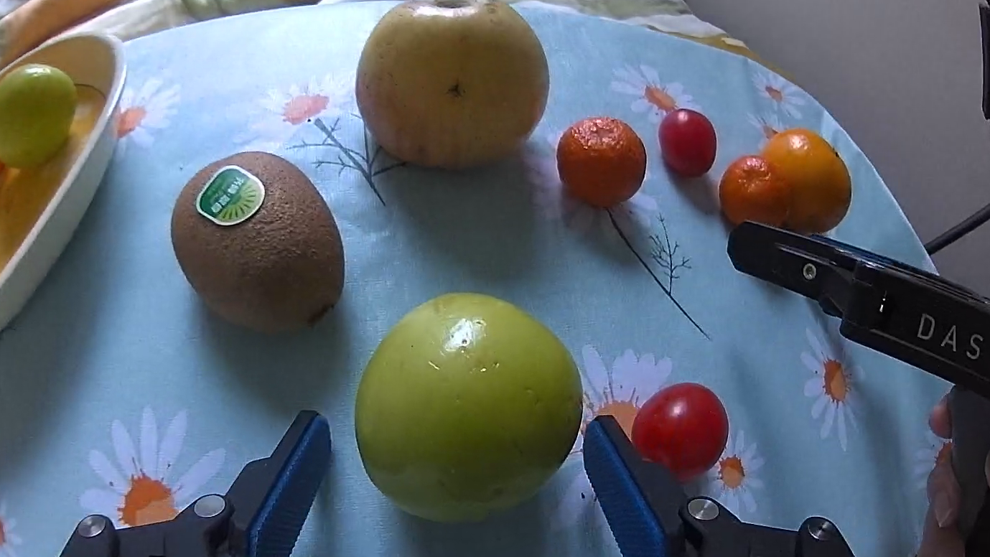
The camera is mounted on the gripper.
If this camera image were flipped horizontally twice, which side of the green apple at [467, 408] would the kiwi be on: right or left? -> Left.
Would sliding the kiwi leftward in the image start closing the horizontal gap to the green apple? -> No.
